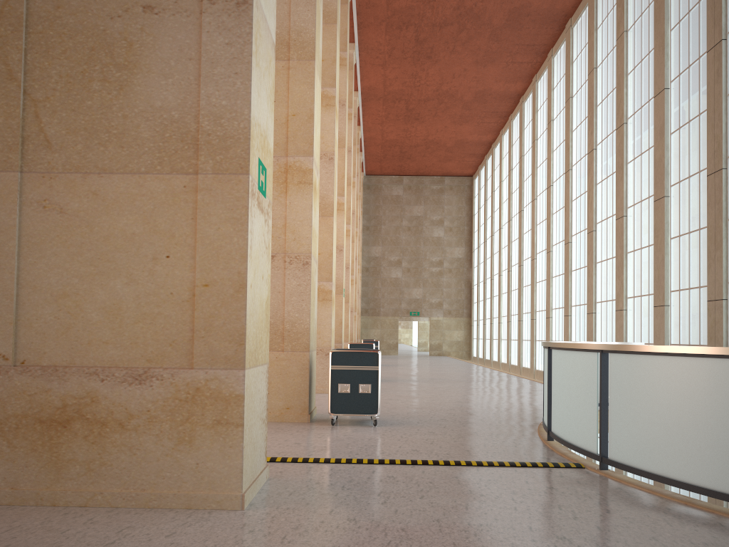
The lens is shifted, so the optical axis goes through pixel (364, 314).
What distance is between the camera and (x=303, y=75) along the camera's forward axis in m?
13.4

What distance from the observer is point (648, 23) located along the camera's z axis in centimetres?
2199

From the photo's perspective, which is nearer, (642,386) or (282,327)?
(642,386)

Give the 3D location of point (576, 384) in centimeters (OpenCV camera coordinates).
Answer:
(324, 107, 963)

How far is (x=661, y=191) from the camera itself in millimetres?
20466

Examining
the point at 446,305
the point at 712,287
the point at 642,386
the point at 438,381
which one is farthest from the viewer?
the point at 446,305

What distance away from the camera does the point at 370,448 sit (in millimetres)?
10256

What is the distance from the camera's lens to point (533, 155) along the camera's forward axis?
37239 mm

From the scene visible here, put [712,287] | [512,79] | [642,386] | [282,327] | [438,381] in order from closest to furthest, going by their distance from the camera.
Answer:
1. [642,386]
2. [282,327]
3. [712,287]
4. [438,381]
5. [512,79]

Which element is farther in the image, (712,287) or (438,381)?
(438,381)

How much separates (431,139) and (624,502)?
45.5m

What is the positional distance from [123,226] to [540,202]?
1274 inches

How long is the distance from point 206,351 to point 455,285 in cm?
5501

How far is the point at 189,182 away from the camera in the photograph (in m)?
6.72

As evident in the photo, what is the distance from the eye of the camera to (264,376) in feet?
25.5

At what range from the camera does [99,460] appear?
6609mm

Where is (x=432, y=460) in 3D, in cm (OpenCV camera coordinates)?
(99, 211, 915)

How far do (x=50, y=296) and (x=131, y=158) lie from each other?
67.2 inches

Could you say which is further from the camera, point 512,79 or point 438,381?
point 512,79

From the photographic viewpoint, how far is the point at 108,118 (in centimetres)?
676

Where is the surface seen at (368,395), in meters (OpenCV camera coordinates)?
(0.08, 1.63, 12.72)

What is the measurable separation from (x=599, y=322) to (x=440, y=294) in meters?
34.4

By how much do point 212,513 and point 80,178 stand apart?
12.5ft
